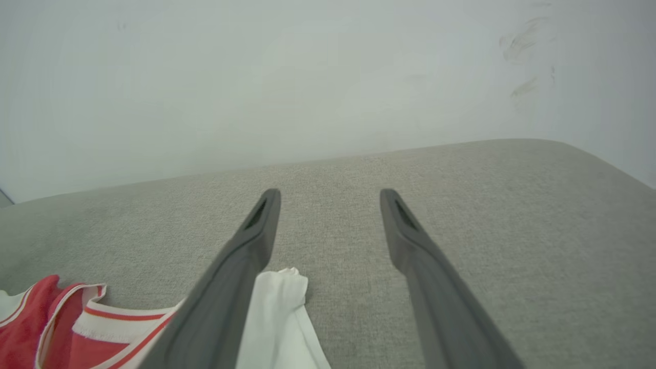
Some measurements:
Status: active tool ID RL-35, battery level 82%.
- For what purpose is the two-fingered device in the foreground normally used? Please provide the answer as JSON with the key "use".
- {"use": "grasping and holding objects"}
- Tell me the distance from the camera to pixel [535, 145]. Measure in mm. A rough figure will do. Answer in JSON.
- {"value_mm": 352}
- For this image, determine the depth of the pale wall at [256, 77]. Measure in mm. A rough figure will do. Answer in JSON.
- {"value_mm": 490}
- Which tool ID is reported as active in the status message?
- RL-35
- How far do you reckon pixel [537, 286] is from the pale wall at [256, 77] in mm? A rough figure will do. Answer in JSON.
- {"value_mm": 514}
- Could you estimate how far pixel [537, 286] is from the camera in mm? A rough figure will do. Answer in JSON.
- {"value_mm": 169}
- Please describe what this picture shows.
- Two dark gripper fingers extend over a grey fabric-like surface, with red and white cloth at the lower left and a pale wall in the background.
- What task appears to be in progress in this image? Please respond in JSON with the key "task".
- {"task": "handling a red and white fabric item, possibly a garment"}
